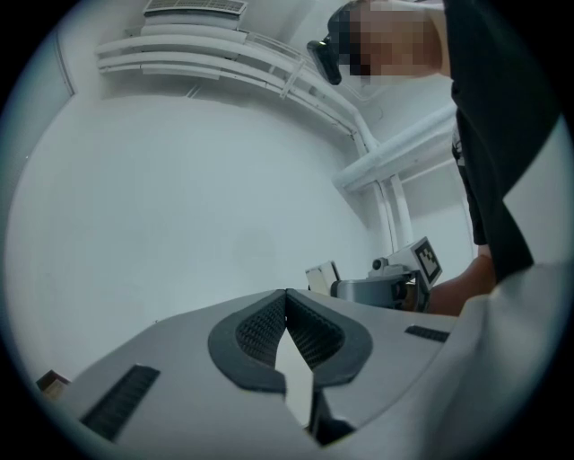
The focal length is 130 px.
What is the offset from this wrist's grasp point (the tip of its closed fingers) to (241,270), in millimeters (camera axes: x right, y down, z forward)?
(-283, 201, 670)

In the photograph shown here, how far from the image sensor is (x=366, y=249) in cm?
145.9

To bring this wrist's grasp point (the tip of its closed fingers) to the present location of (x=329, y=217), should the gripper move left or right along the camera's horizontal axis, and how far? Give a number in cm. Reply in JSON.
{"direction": "right", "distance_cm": 40.1}

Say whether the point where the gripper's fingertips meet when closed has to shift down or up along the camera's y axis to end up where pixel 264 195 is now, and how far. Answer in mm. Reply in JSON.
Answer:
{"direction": "up", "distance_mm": 303}

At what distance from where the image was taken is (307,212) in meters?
1.144

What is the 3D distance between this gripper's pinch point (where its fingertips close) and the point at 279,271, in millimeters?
824

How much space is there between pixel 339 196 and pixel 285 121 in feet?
3.512

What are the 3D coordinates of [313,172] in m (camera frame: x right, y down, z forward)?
(0.270, -0.574, 1.313)

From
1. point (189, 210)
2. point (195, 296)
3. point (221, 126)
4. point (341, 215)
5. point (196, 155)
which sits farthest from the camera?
point (341, 215)

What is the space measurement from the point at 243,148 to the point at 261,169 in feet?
0.785

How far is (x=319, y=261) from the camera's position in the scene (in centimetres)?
108.5

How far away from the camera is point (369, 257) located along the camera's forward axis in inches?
57.80

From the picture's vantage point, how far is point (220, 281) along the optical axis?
27.65 inches

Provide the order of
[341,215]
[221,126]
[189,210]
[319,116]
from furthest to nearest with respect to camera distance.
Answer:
[319,116] > [341,215] > [221,126] > [189,210]

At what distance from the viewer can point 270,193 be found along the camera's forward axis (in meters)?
1.010

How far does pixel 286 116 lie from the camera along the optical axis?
4.506ft

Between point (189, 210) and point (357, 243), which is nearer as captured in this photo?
point (189, 210)

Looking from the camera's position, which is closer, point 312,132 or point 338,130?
point 312,132

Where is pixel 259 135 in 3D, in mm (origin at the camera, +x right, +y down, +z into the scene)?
(-255, -874, 1102)

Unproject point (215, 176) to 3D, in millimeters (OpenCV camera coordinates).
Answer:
(-488, -359, 832)

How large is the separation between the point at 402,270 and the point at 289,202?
3.182 feet

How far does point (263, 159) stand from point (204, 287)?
1.030 metres

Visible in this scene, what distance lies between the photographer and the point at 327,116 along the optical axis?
4.243 feet

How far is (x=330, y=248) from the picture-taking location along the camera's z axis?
1.176 metres

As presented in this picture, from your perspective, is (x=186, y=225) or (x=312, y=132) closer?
(x=186, y=225)

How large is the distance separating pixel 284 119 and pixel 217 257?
1.609 meters

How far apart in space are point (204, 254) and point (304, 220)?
768mm
